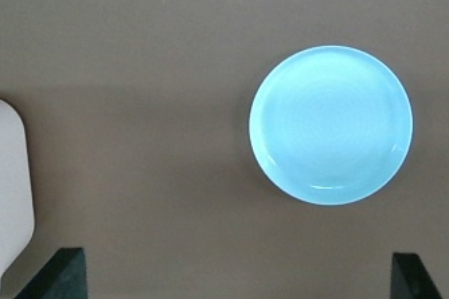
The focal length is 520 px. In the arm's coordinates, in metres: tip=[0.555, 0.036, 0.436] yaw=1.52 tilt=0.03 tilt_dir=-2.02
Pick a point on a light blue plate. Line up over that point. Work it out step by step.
Light blue plate: at (330, 123)
Where the gripper would land: (275, 87)
Gap right in the picture ~ 0.063 m
Gap up in the picture ~ -0.043 m
Picture right, in the arm's axes = (cos(yaw), sin(yaw)) = (cos(1.52), sin(1.52)) = (0.051, 0.999)
Picture up, in the arm's axes = (-sin(yaw), cos(yaw)) = (-0.999, 0.051)
Move = gap right * picture right + gap up * picture up = 0.063 * (0.051, 0.999) + (-0.043) * (-0.999, 0.051) = (0.046, 0.061) m
Goal = tip + move = (0.555, 0.036) + (0.046, 0.061) = (0.601, 0.097) m
Distance to move = sqrt(0.046**2 + 0.061**2) = 0.076 m
Lined up to begin with (within 0.02 m)? 0.076 >= 0.02, so no
